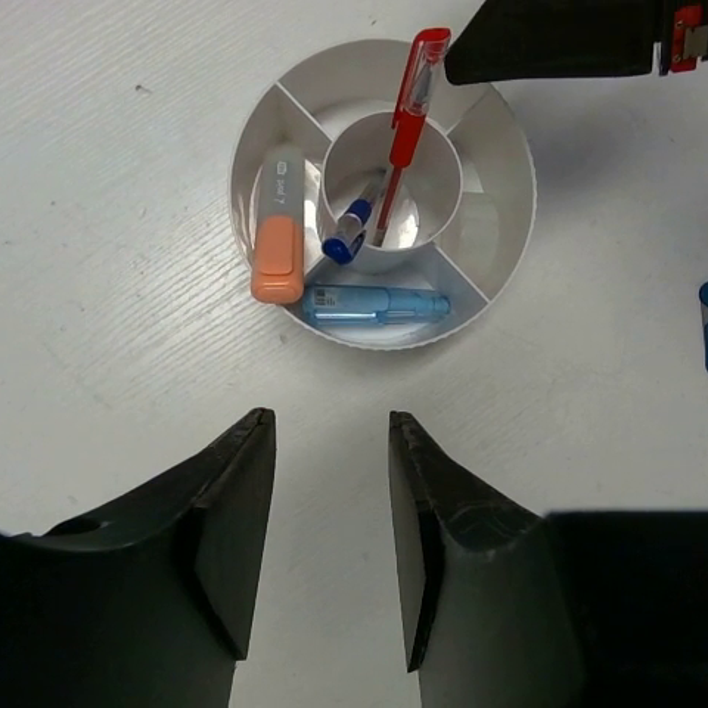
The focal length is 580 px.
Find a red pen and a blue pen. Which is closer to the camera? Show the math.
Red pen: at (425, 59), depth ≈ 21.8 cm
Blue pen: at (329, 306), depth ≈ 32.2 cm
Depths: 21.8 < 32.2
Closer: red pen
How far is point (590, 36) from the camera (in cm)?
20.8
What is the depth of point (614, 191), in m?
0.382
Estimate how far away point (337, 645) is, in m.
0.382
